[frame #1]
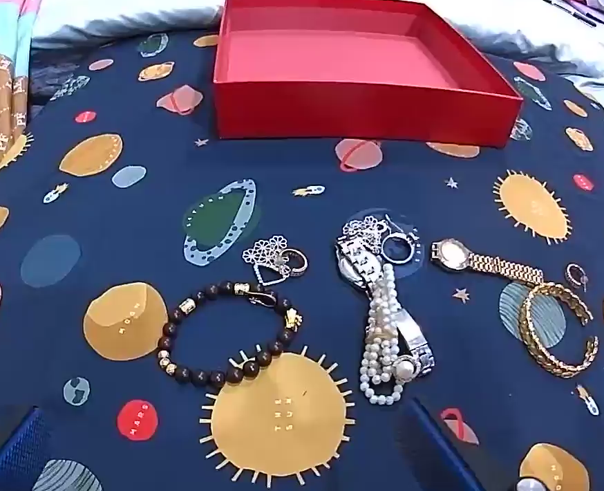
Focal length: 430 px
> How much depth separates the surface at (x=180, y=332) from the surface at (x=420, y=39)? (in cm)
By about 27.0cm.
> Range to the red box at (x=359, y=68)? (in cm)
Approximately 40.9cm.
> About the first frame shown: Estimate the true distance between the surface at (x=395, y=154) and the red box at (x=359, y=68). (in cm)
They're about 15.0cm apart.
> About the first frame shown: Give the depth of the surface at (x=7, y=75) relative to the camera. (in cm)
Depth: 35.7cm.
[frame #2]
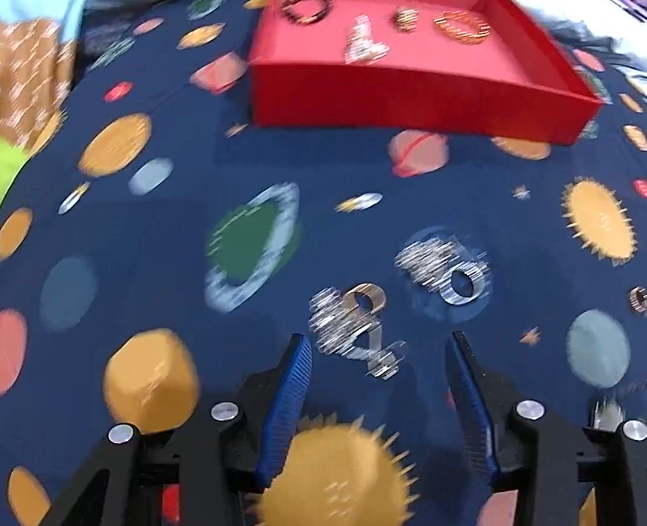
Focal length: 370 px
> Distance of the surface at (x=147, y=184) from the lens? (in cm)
Looks like 19.8cm.
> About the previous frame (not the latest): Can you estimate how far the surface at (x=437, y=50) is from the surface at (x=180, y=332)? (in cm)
My estimate is 41.9cm.
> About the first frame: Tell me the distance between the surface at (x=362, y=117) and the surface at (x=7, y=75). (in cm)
The distance is about 37.4cm.
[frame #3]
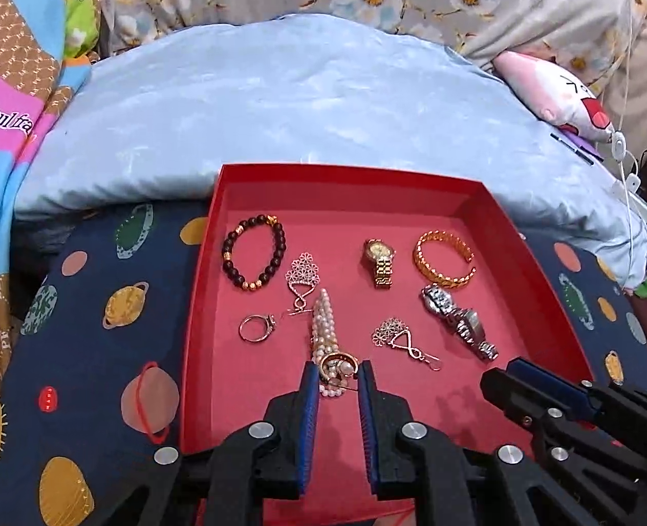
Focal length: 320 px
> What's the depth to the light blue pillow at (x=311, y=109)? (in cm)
Its depth is about 35.7cm.
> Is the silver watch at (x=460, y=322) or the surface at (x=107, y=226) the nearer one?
The silver watch at (x=460, y=322), it seems.
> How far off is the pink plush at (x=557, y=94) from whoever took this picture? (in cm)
62.1cm.
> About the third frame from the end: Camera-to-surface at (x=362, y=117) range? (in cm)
30.6cm.
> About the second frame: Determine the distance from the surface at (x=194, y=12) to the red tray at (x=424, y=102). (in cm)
It comes to 28.4cm.
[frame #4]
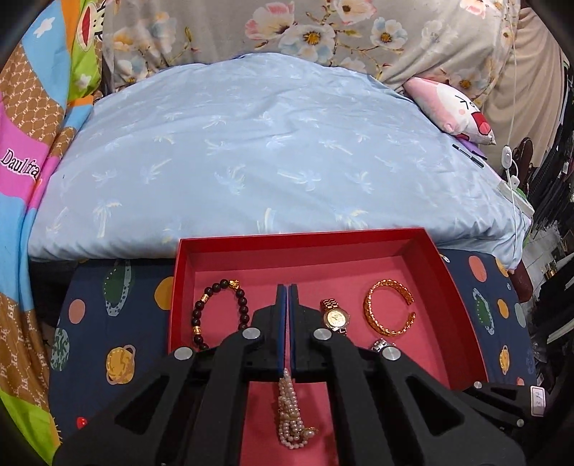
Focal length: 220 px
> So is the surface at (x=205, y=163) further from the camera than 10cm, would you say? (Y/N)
Y
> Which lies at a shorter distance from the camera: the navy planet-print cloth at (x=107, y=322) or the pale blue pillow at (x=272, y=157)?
The closer one is the navy planet-print cloth.
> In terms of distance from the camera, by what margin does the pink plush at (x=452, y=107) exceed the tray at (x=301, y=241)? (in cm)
36.9cm.
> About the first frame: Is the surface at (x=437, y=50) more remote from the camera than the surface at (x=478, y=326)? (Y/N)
Y
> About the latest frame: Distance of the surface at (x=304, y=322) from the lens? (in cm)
I'd estimate 9.0cm.
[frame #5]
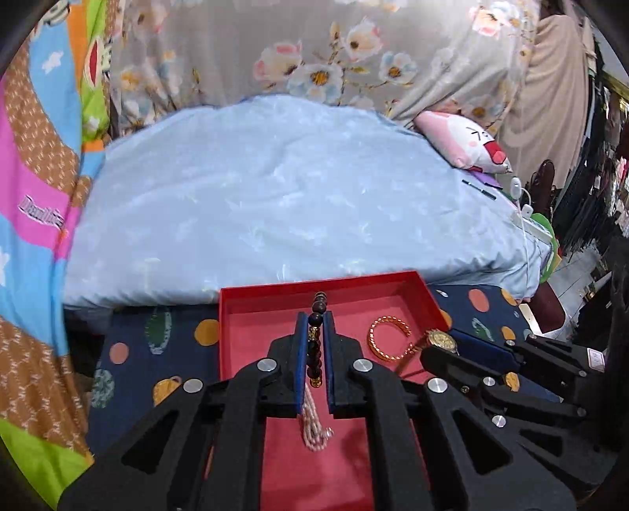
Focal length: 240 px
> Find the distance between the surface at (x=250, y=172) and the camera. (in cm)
The surface at (x=250, y=172) sits about 44.5cm away.
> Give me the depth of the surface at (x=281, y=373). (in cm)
About 8.0cm from the camera.
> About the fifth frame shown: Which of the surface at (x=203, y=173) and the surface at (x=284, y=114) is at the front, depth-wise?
The surface at (x=203, y=173).
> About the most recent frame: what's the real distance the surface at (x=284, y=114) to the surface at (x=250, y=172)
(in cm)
Just about 45.3cm.
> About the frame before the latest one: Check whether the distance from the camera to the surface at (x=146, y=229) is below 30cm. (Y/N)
Y
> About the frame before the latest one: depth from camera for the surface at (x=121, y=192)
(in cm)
Close to 19.8cm.
